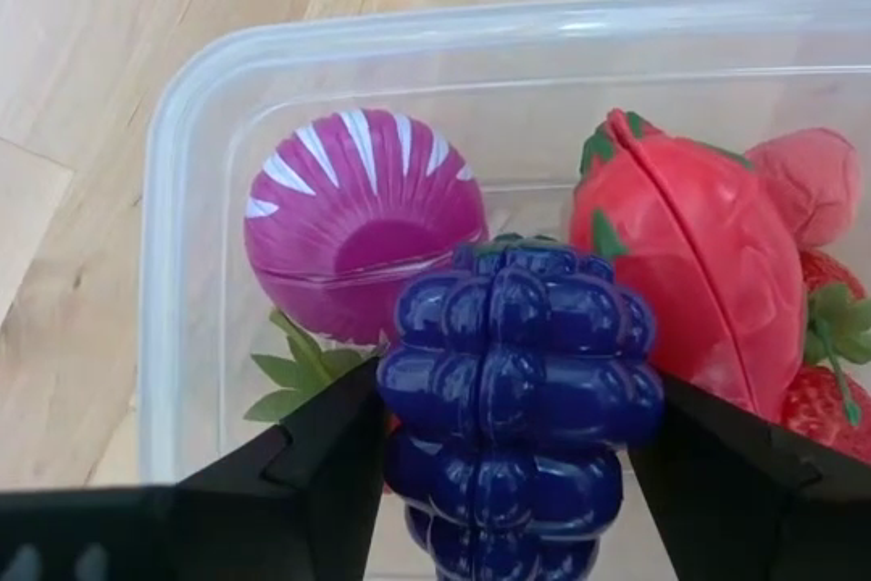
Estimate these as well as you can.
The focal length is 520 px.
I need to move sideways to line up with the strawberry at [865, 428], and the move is 8 centimetres to the right.
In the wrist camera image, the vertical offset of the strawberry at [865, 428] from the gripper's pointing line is 1 centimetre down.
